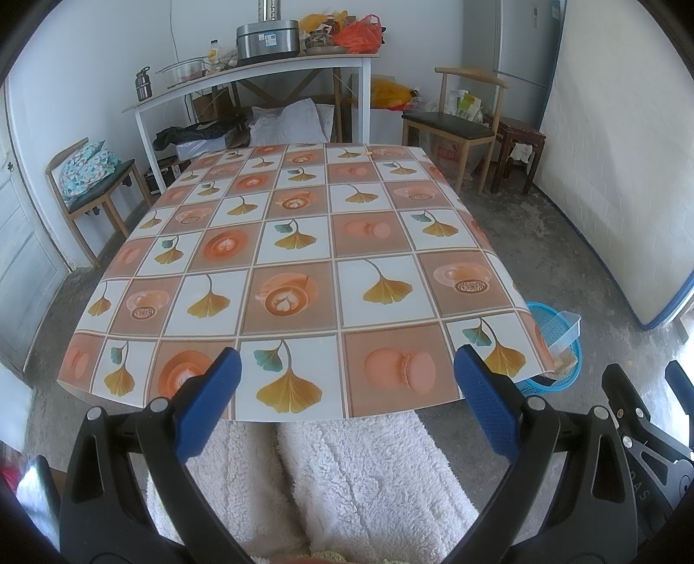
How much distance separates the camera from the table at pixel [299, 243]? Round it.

roughly 13 in

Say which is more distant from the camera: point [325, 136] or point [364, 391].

point [325, 136]

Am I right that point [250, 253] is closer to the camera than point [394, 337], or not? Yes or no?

no

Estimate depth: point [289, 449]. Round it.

roughly 8 in

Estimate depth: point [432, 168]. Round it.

roughly 21 in

